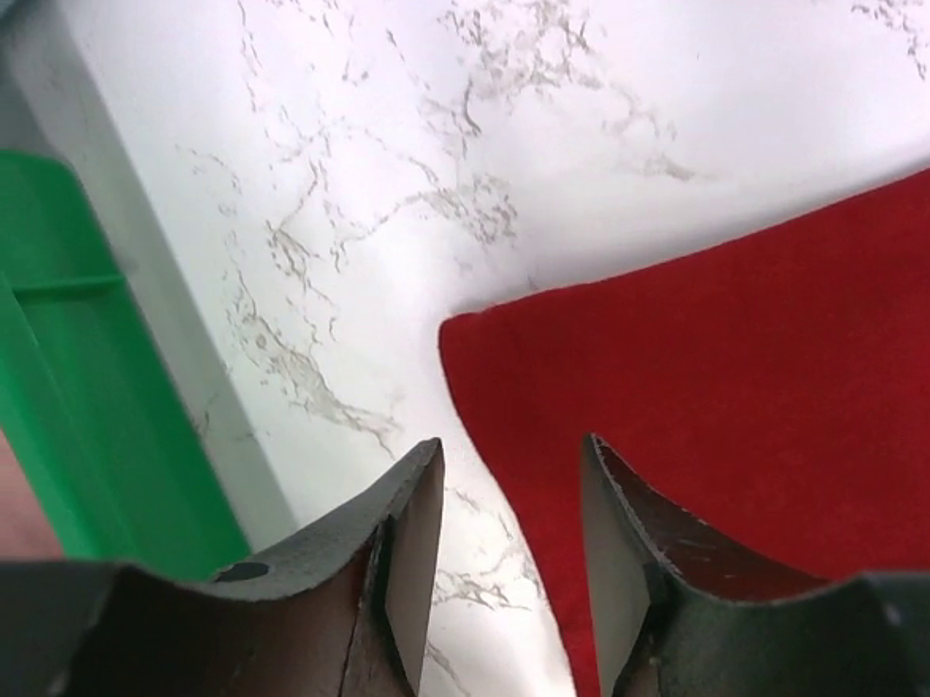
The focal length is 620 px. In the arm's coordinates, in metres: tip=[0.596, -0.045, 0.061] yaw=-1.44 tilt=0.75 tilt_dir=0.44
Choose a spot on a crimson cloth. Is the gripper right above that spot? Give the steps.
Crimson cloth: pixel (804, 379)
Spot straight below the gripper: (545, 417)
Error right in the image: about 0.070 m
Error up in the image: about 0.014 m
Image right, in the arm's axes = (cos(yaw), sin(yaw)) = (cos(-1.44), sin(-1.44)) = (0.130, -0.991)
Image up, in the arm's axes = (-sin(yaw), cos(yaw)) = (0.991, 0.130)
Move = error right * image right + error up * image up = 0.070 * (0.130, -0.991) + 0.014 * (0.991, 0.130) = (0.023, -0.068) m
New position = tip + move = (0.596, -0.045) + (0.023, -0.068) = (0.619, -0.113) m
Distance to move = sqrt(0.023^2 + (-0.068)^2) = 0.072 m
Lined up (within 0.02 m)? 0.072 >= 0.02, so no
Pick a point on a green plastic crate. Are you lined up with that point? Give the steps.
Green plastic crate: pixel (92, 415)
Spot straight below the gripper: (545, 417)
Error right in the image: about -0.127 m
Error up in the image: about 0.003 m
Image right, in the arm's axes = (cos(yaw), sin(yaw)) = (cos(-1.44), sin(-1.44)) = (0.130, -0.991)
Image up, in the arm's axes = (-sin(yaw), cos(yaw)) = (0.991, 0.130)
Move = error right * image right + error up * image up = -0.127 * (0.130, -0.991) + 0.003 * (0.991, 0.130) = (-0.014, 0.126) m
New position = tip + move = (0.596, -0.045) + (-0.014, 0.126) = (0.582, 0.081) m
Distance to move = sqrt((-0.014)^2 + 0.126^2) = 0.127 m
Lined up (within 0.02 m)? 0.127 >= 0.02, so no
